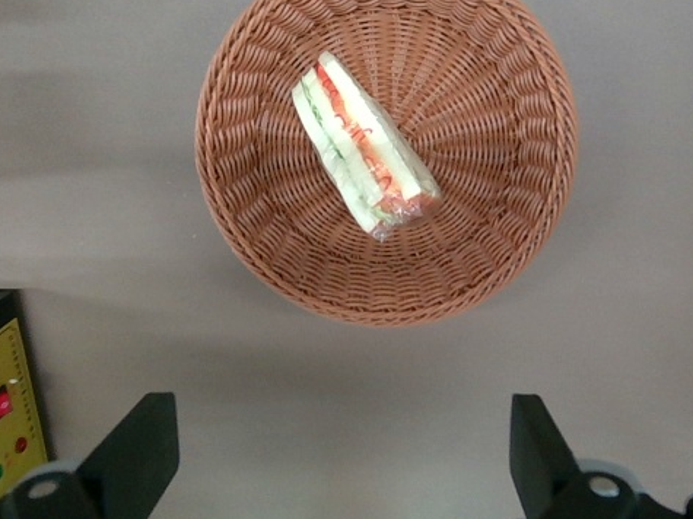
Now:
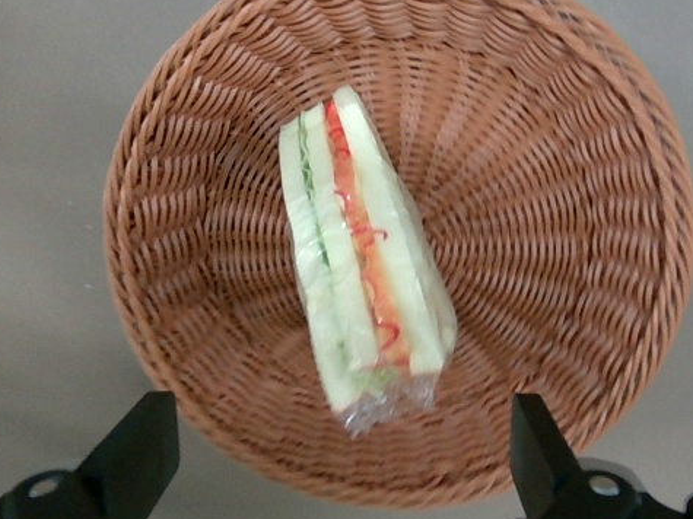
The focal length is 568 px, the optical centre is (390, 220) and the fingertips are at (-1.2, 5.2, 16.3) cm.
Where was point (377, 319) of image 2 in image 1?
[378, 176]
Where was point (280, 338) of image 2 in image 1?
[329, 233]
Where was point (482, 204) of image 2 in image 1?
[433, 104]
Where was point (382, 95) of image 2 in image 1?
[349, 51]
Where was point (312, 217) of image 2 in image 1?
[326, 135]
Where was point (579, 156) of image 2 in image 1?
[490, 57]
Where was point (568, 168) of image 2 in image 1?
[484, 65]
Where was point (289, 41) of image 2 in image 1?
[282, 34]
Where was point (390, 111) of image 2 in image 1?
[357, 60]
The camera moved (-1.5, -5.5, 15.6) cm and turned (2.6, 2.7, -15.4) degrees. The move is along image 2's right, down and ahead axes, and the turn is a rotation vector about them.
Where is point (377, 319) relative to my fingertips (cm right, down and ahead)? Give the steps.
In image 1: (378, 176)
Lens distortion: small
Corrected for the turn = (378, 176) rotated by (-2.6, -2.7, 15.4) degrees = (360, 196)
Parallax in y = 196 - 319 = -123 px
Pixels from centre = 196 - 220 = -24 px
Depth = (focal length × move down - pixels from centre × move ahead) / parallax = (568 × (-5.5) - (-24) × 15.6) / (-123) = (-3124 - (-374.4)) / (-123) = -2749.6 / (-123) = 22.4 cm
Right of the camera = (x - centre x) × depth / focal length = (377 - 390) × 22.4 / 568 = -0.5 cm
Down from the camera = (y - centre y) × depth / focal length = (319 - 220) × 22.4 / 568 = 3.9 cm
Offset = (right, down, depth) - fingertips = (-0.5, 3.9, 22.4) - (-1.2, 5.2, 16.3) = (0.7, -1.3, 6.1) cm
Between the fingers? no
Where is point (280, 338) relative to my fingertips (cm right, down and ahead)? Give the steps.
In image 1: (329, 233)
Lens distortion: small
Corrected for the turn = (329, 233) rotated by (-2.6, -2.7, 15.4) degrees = (297, 238)
Parallax in y = 238 - 338 = -100 px
Pixels from centre = 238 - 220 = 18 px
Depth = (focal length × move down - pixels from centre × move ahead) / parallax = (568 × (-5.5) - 18 × 15.6) / (-100) = (-3124 - 280.8) / (-100) = -3404.8 / (-100) = 34.0 cm
Right of the camera = (x - centre x) × depth / focal length = (280 - 390) × 34.0 / 568 = -6.6 cm
Down from the camera = (y - centre y) × depth / focal length = (338 - 220) × 34.0 / 568 = 7.1 cm
Offset = (right, down, depth) - fingertips = (-6.6, 7.1, 34.0) - (-1.2, 5.2, 16.3) = (-5.4, 1.9, 17.7) cm
Between the fingers? no
